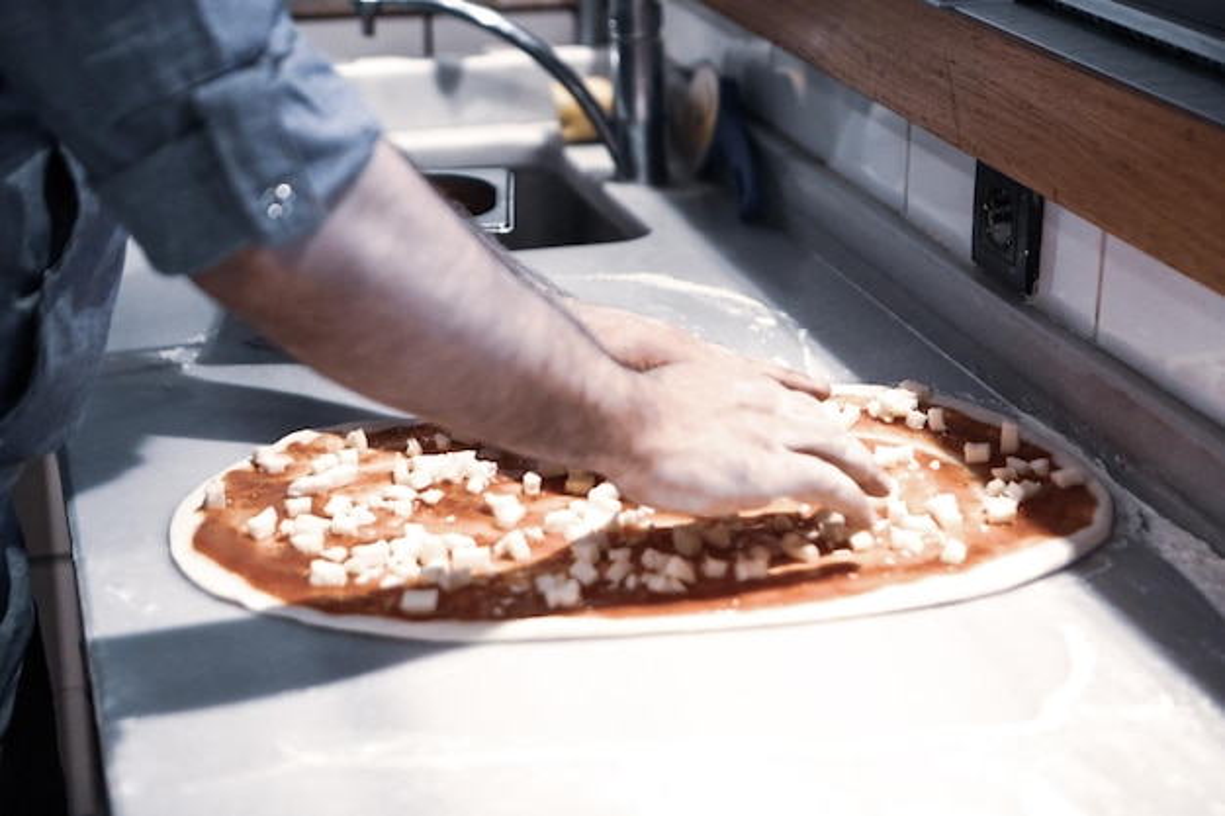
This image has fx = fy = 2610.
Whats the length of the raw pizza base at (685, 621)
~0.46 m
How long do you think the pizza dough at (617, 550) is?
~0.51 m
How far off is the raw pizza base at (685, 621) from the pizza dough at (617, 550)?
~0.08 m
